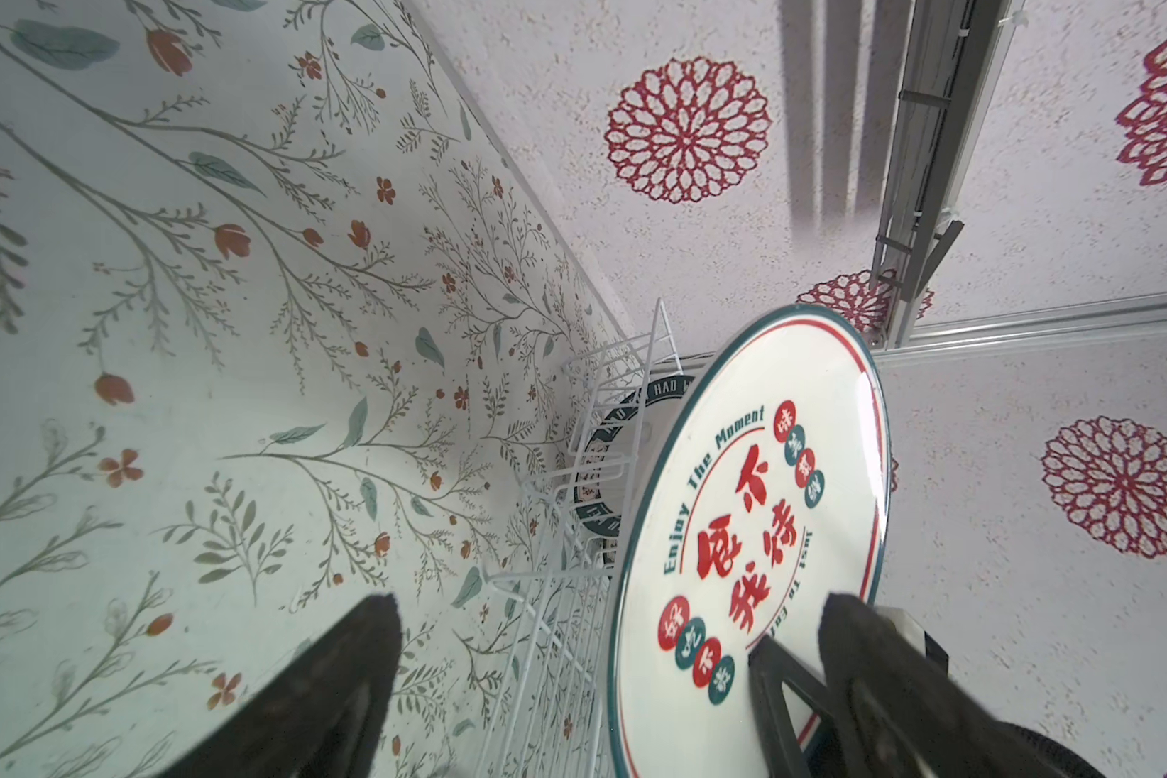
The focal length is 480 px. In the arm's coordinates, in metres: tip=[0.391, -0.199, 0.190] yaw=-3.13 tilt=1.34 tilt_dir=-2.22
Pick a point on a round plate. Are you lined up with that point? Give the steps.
Round plate: at (762, 510)
Going straight down, the gripper lands at: (67, 608)
Gap right in the image ≈ 0.132 m
Gap up in the image ≈ 0.031 m
Image right, in the arm's axes = (cos(yaw), sin(yaw)) = (cos(-3.13), sin(-3.13)) = (-1.000, -0.012)
Image up, in the arm's axes = (-sin(yaw), cos(yaw)) = (0.012, -1.000)
Move = gap right × image right + gap up × image up = 0.132 × (-1.000, -0.012) + 0.031 × (0.012, -1.000) = (-0.132, -0.033) m
Target = tip + move = (0.391, -0.199) + (-0.132, -0.033) = (0.259, -0.232) m
Length of the move = √((-0.132)² + (-0.033)²) = 0.136 m
Lined up (within 0.02 m)? 0.136 ≥ 0.02, so no
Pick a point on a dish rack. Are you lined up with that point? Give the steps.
Dish rack: at (544, 729)
Going straight down, the gripper lands at: (67, 608)
Gap right in the image ≈ 0.339 m
Gap up in the image ≈ -0.104 m
Image right, in the arm's axes = (cos(yaw), sin(yaw)) = (cos(-3.13), sin(-3.13)) = (-1.000, -0.012)
Image up, in the arm's axes = (-sin(yaw), cos(yaw)) = (0.012, -1.000)
Move = gap right × image right + gap up × image up = 0.339 × (-1.000, -0.012) + (-0.104) × (0.012, -1.000) = (-0.340, 0.100) m
Target = tip + move = (0.391, -0.199) + (-0.340, 0.100) = (0.051, -0.099) m
Length of the move = √((-0.340)² + 0.100²) = 0.354 m
Lined up (within 0.02 m)? 0.354 ≥ 0.02, so no
